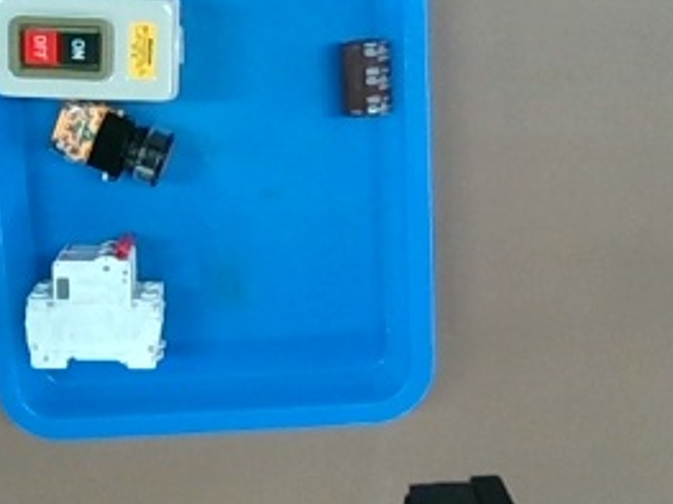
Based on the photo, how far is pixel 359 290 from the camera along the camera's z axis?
627 mm

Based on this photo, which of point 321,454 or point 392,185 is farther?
point 321,454

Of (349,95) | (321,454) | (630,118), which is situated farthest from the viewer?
(321,454)

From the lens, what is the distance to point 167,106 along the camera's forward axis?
58.2 centimetres

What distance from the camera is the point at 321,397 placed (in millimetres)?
618

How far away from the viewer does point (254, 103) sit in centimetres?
58.6

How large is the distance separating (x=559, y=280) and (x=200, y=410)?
0.236 meters

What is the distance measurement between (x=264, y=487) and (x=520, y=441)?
168mm

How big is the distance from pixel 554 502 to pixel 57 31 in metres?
0.437

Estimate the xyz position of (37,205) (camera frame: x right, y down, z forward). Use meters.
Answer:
(-0.182, -0.028, 0.590)

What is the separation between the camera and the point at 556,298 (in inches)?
25.22

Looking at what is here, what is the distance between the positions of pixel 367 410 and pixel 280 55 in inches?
8.72

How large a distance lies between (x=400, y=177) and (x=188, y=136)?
12.9cm

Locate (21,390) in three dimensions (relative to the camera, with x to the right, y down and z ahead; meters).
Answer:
(-0.189, 0.083, 0.590)

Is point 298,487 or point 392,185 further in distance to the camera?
point 298,487

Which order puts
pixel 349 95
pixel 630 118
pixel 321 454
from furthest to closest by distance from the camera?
pixel 321 454 → pixel 630 118 → pixel 349 95

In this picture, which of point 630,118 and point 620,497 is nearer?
point 630,118

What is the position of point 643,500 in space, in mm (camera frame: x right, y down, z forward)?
(200, 161, 687)

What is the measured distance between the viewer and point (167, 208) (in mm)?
600

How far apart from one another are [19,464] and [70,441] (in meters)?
0.037

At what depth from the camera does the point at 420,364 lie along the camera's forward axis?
614 mm

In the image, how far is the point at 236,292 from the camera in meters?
0.620

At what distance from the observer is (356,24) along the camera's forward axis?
579mm
